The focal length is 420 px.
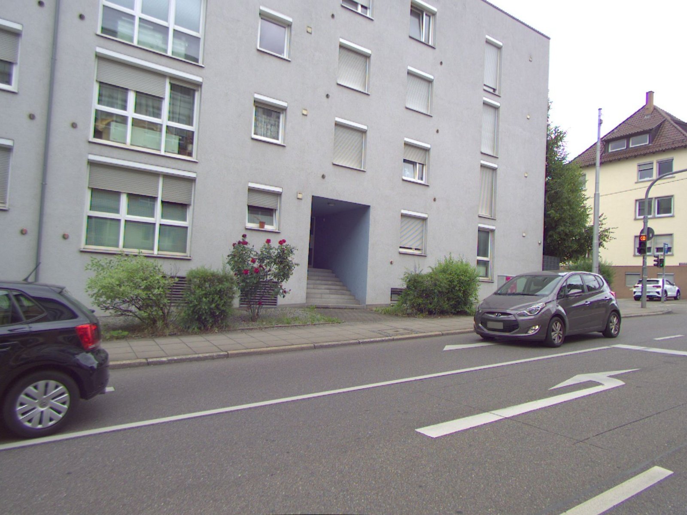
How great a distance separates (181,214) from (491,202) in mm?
13836

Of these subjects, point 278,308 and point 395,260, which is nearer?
point 278,308

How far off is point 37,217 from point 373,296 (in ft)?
34.8

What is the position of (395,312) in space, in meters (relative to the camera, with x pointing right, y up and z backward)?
(1.67, -1.74, -14.00)

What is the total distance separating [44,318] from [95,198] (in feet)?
26.5

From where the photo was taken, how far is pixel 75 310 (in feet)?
15.3

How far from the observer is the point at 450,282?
14.1 m

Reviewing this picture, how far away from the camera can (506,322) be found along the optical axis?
9.92 metres

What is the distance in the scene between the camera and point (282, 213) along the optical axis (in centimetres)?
1369

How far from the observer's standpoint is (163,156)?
11612mm

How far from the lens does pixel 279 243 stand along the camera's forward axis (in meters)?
13.6

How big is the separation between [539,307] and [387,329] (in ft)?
11.2

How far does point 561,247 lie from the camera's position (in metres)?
23.0

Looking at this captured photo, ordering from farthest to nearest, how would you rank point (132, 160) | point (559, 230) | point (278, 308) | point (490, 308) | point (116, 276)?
point (559, 230), point (278, 308), point (132, 160), point (490, 308), point (116, 276)

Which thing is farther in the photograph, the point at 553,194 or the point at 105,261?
the point at 553,194

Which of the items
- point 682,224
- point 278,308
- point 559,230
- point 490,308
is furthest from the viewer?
point 682,224

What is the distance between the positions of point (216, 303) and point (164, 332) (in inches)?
53.5

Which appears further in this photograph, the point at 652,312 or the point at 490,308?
the point at 652,312

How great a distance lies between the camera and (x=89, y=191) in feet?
35.5

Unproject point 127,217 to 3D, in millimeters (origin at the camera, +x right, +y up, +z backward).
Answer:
(-5941, 1050, -11307)

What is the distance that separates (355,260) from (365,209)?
189 cm

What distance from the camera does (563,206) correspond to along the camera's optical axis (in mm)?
22133

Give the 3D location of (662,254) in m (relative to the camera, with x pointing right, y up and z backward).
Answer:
(24.71, 0.20, -34.41)
